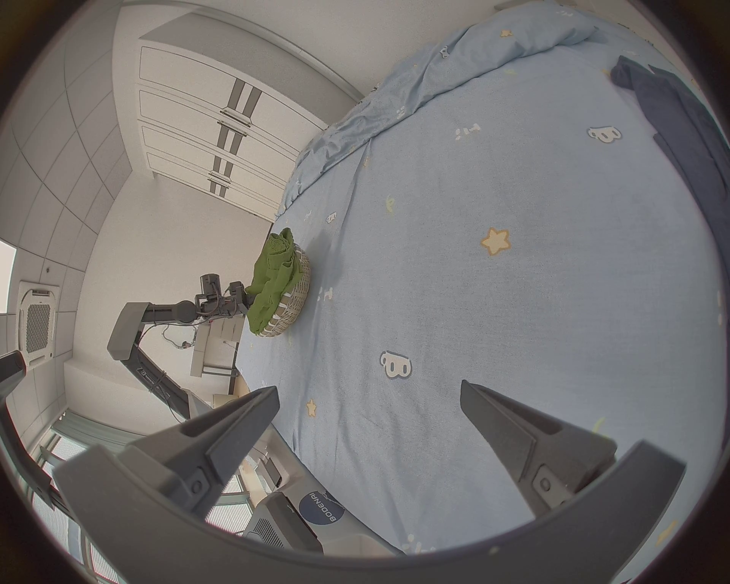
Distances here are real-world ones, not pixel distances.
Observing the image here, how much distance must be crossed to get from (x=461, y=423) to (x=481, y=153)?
0.37 meters

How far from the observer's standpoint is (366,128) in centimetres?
52.2

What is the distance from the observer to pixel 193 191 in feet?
5.75

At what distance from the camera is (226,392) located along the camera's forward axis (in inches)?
106.89

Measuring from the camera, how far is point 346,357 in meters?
0.33

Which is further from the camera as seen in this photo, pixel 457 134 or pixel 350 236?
pixel 350 236

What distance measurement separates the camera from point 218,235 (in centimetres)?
213.9

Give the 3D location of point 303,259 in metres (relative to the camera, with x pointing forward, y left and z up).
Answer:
(0.465, 0.147, 0.083)

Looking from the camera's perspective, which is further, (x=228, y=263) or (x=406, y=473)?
(x=228, y=263)

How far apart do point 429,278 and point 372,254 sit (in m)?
0.14

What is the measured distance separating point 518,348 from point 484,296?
66 millimetres

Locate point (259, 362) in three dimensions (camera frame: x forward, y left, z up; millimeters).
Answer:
(663, 389, -259)

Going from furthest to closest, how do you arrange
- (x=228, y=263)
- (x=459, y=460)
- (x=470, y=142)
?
1. (x=228, y=263)
2. (x=470, y=142)
3. (x=459, y=460)

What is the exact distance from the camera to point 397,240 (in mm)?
320

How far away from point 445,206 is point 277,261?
0.35 meters

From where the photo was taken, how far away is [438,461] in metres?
0.17

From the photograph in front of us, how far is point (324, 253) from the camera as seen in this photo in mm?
494

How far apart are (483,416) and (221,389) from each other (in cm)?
388.4

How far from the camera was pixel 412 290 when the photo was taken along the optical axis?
0.889ft

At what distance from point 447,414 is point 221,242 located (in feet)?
9.54

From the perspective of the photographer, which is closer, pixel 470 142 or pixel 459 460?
pixel 459 460

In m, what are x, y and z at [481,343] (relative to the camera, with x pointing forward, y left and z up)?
(0.185, -0.123, -0.053)

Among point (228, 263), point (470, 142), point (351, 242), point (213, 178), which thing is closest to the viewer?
point (470, 142)
